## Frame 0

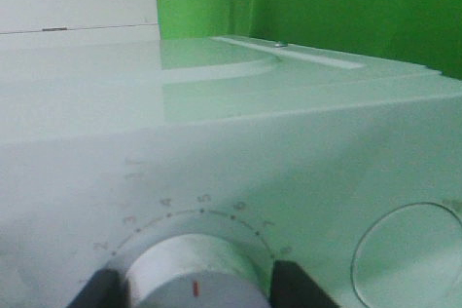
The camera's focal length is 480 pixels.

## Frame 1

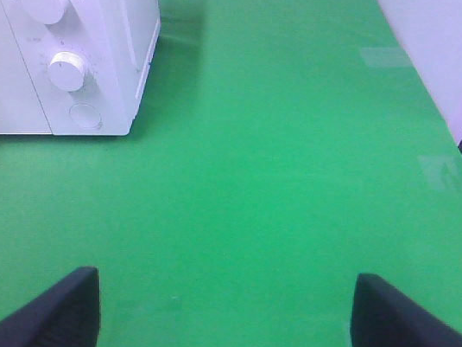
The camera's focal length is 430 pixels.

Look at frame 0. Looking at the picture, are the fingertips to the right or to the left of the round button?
left
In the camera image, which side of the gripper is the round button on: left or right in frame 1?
left
